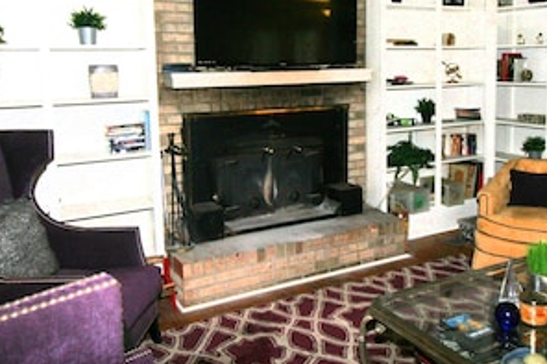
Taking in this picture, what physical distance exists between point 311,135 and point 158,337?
82.7 inches

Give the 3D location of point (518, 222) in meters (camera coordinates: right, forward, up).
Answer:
(1.60, 3.40, -0.26)

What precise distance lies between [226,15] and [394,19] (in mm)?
1720

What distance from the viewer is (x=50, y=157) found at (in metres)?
2.85

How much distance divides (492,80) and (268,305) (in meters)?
3.13

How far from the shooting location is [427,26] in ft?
15.9

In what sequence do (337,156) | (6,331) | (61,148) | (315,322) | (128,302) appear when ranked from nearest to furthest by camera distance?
1. (6,331)
2. (128,302)
3. (315,322)
4. (61,148)
5. (337,156)

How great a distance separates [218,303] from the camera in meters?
3.60

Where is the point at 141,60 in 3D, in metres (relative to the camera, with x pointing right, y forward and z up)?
(-0.96, 3.92, 0.91)

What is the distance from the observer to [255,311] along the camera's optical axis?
344cm

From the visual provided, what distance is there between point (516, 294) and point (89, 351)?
1.91m

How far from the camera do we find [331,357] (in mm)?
2839

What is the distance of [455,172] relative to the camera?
4.95 metres

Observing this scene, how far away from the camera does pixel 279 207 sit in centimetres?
440

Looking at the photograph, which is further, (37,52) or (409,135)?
(409,135)

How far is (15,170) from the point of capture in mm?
2827

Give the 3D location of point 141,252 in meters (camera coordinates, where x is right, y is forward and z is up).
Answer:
(-0.68, 2.91, -0.35)

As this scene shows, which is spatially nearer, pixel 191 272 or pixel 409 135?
pixel 191 272

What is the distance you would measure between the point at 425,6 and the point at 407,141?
1.24 m

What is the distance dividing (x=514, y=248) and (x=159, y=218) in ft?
7.86

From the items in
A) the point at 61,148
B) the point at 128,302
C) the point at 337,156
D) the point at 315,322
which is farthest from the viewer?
the point at 337,156

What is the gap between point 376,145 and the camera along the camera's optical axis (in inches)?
181

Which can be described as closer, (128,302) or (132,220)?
(128,302)
